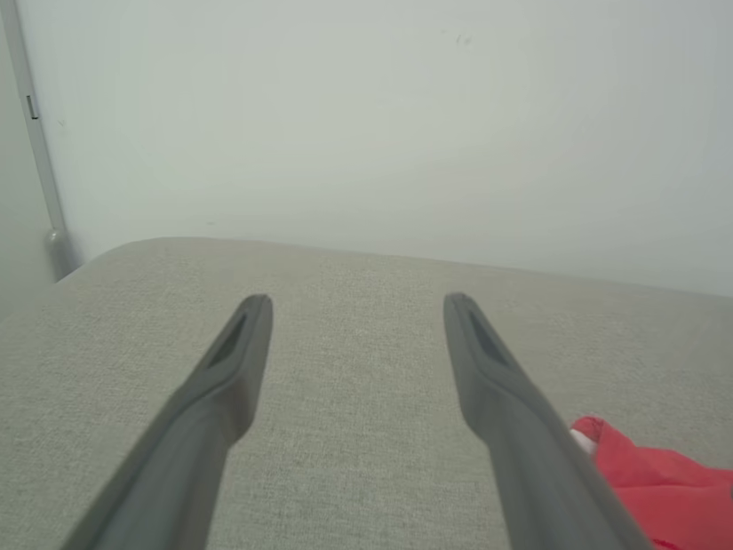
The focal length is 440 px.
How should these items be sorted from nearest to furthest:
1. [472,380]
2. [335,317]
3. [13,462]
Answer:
[472,380]
[13,462]
[335,317]

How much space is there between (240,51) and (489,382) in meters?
0.68

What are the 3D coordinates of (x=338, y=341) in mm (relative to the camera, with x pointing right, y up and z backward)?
(-21, -53, -354)

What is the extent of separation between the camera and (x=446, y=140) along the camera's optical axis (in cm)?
65.7

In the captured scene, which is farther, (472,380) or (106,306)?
(106,306)

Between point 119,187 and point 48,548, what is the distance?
0.68 meters

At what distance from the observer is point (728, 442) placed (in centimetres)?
28.8

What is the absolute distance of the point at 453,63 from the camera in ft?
2.00

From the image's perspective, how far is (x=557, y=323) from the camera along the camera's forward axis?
40.9 centimetres

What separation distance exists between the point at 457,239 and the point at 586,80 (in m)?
0.29

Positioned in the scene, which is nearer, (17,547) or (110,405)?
(17,547)

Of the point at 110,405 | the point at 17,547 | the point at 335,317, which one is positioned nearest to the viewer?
the point at 17,547

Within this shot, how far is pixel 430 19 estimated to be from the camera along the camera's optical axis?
0.59 meters

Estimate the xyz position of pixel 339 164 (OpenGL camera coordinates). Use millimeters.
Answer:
(-41, 175, -692)

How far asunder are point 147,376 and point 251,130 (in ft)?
1.57

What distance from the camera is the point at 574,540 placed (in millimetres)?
55

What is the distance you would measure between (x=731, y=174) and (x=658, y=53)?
0.23 m

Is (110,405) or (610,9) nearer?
(110,405)

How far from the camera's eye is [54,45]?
65.1cm

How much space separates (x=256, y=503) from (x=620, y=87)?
2.233 ft

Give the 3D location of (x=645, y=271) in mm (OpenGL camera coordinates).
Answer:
(470, 7, -718)

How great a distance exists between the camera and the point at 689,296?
19.45 inches

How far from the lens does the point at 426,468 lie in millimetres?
256
